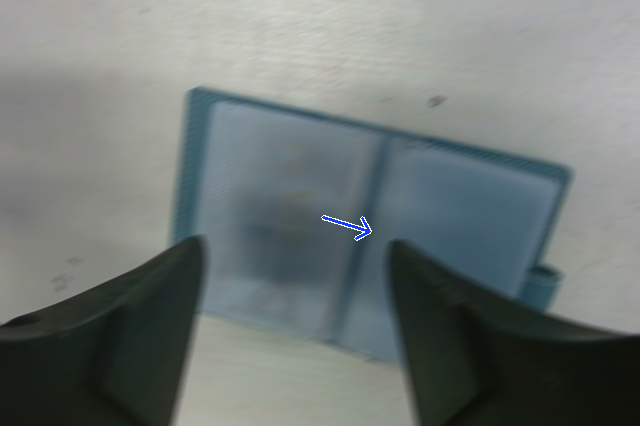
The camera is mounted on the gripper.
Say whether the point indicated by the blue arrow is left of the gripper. No
